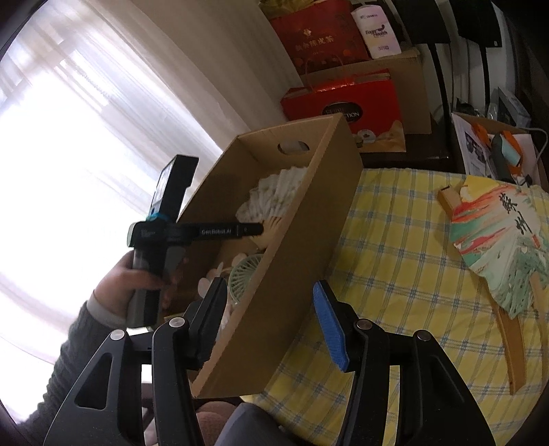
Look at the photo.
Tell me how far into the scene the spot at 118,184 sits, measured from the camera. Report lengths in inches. 13.9 inches
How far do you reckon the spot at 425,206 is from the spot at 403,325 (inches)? 6.4 inches
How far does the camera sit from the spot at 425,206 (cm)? 23.3 centimetres
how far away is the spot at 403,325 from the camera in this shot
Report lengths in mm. 181 millimetres
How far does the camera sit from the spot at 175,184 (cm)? 20.9 centimetres
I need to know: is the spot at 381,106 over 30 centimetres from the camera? yep
